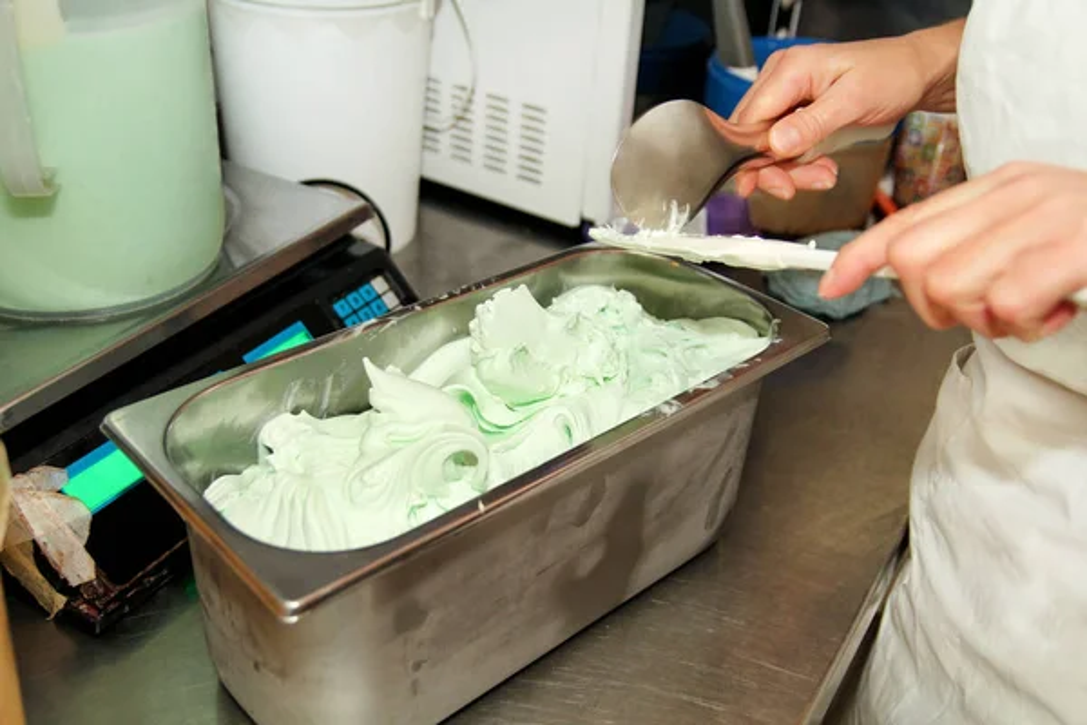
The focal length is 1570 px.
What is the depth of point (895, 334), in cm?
140.2
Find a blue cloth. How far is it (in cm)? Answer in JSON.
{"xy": [808, 285], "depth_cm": 138.5}
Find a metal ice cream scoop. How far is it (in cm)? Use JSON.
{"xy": [698, 158], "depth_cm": 102.5}
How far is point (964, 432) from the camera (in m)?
0.985
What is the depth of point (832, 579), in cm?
107.6
